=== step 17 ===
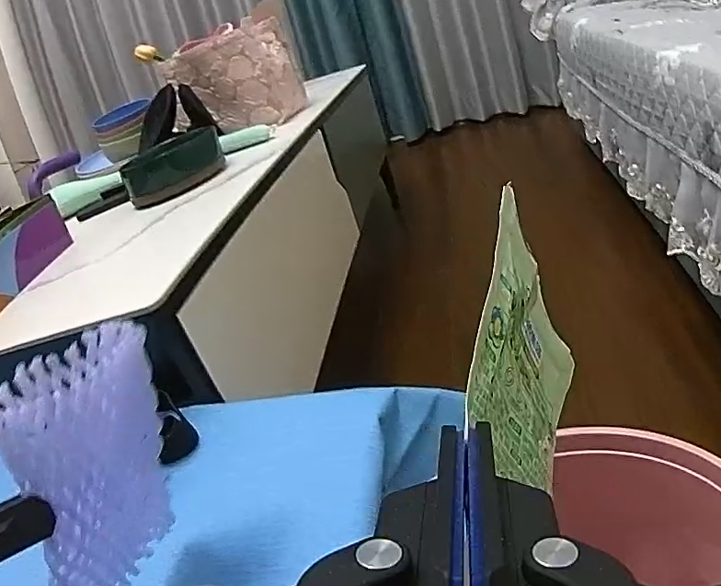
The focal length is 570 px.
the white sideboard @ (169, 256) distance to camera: 479 millimetres.
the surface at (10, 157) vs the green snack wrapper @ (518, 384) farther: The surface at (10, 157).
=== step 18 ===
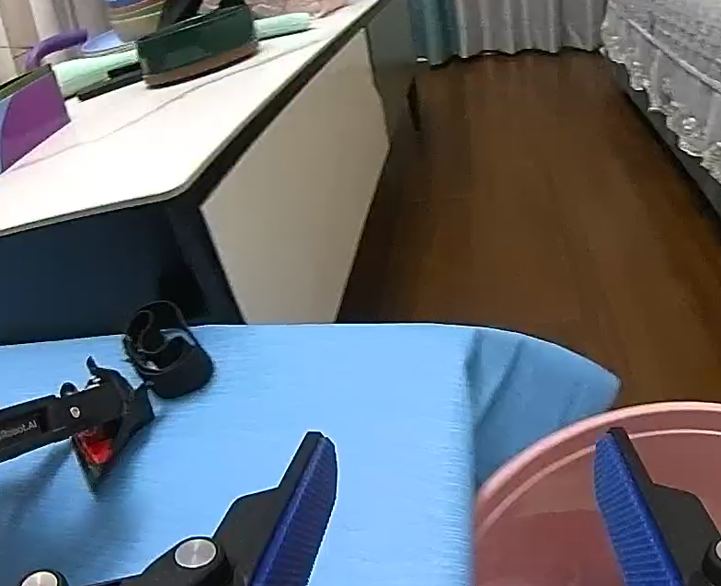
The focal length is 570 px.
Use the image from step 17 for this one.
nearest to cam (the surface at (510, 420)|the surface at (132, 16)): The surface at (510, 420).
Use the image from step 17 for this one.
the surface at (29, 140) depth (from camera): 1902 millimetres.
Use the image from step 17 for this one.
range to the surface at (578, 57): 1145 millimetres.
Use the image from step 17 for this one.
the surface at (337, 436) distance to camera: 362 millimetres.
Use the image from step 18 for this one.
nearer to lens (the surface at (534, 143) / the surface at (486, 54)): The surface at (534, 143).
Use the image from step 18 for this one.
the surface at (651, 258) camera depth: 813 millimetres.
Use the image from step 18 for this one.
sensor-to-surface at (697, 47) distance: 711 millimetres.
